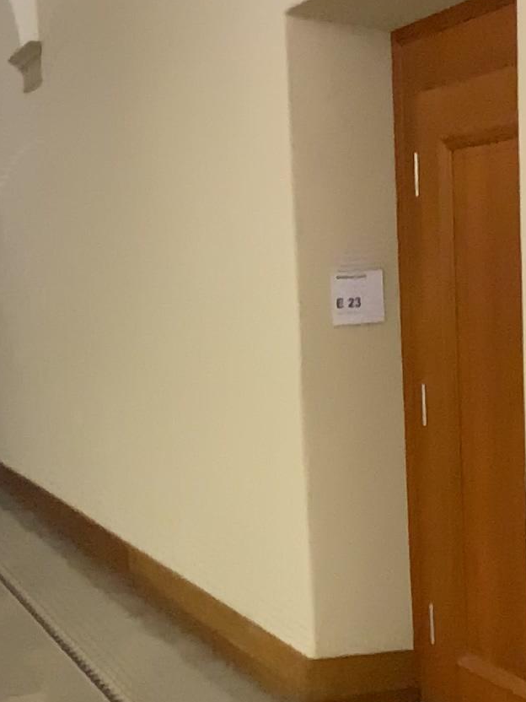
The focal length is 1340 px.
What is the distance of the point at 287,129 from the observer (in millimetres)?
4961

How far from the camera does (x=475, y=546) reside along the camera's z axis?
4.75 meters

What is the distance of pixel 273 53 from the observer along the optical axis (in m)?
5.01

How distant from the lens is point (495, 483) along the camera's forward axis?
15.1ft

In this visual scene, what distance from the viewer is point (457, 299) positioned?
4.78m

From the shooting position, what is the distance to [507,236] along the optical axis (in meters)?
4.45
